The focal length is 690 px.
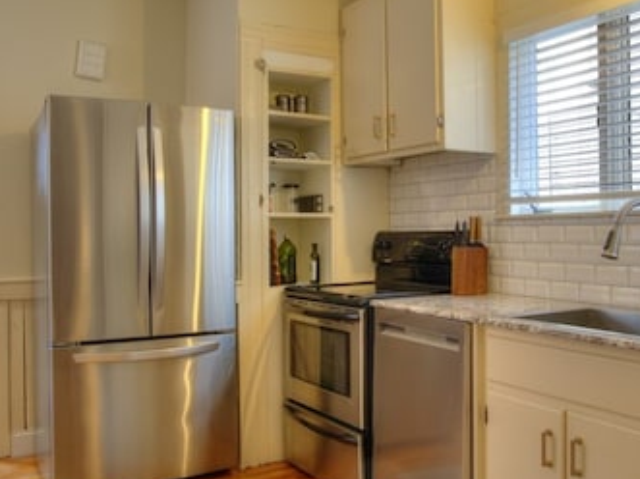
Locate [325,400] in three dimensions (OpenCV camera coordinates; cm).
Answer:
(3, 74, 318)

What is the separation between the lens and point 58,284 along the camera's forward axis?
3.05 m

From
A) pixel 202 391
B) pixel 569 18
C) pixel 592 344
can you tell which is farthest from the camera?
pixel 202 391

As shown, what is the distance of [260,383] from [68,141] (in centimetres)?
147

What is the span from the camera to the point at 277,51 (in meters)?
3.53

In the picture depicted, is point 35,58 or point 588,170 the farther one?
point 35,58

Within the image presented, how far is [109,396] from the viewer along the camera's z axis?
3129 millimetres

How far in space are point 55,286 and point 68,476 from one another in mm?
828

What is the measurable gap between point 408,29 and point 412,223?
1006 mm

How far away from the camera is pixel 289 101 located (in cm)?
369

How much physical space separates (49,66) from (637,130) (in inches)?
118

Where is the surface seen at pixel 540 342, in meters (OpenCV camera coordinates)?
(0.69, 0.32, 2.09)

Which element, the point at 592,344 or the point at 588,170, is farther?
the point at 588,170

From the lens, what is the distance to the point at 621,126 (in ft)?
8.31

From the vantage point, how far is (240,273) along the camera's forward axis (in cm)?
348

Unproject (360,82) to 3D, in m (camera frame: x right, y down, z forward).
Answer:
(0.21, -0.80, 3.48)

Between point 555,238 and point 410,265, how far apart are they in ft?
2.96

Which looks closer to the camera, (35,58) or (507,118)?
(507,118)

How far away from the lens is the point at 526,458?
2.15 m

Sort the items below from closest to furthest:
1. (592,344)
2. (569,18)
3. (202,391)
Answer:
(592,344) < (569,18) < (202,391)

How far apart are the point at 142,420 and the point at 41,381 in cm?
67

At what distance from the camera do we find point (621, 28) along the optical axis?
2.51m

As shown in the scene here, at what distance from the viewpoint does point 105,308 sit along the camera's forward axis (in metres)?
3.11
